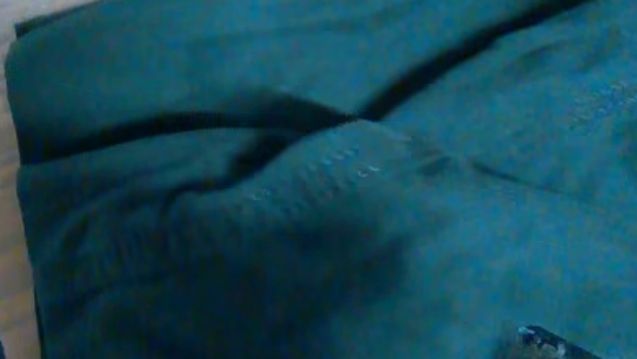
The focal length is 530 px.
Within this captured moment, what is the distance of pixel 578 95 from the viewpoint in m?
0.20

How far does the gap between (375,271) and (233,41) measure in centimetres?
9.1

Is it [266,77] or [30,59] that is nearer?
[30,59]

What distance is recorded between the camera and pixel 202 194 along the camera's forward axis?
0.14 meters

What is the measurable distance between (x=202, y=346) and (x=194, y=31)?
4.03 inches

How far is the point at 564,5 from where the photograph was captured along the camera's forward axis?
233 mm

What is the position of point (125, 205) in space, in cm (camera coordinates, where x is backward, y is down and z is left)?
(-14.2, 0.7, 5.4)

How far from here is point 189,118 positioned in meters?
0.17

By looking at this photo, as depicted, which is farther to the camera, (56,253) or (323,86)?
(323,86)

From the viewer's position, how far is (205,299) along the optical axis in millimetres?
142

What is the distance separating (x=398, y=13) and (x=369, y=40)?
18 mm

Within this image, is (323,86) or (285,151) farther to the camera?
(323,86)

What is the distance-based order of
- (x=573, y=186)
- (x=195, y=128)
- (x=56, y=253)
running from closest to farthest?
1. (x=56, y=253)
2. (x=195, y=128)
3. (x=573, y=186)

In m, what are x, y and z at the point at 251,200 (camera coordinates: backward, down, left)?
(-0.145, 0.006, 0.019)

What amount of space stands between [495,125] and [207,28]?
0.10 meters

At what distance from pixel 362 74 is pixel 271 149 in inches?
2.35

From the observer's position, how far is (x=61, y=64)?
0.16 meters

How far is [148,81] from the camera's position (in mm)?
168

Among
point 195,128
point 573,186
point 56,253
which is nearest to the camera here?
point 56,253

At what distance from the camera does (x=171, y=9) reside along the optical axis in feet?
0.58

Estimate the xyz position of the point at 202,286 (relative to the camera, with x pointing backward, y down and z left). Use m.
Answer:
(-0.142, 0.029, 0.032)

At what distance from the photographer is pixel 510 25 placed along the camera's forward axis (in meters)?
0.22

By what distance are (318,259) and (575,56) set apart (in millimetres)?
128
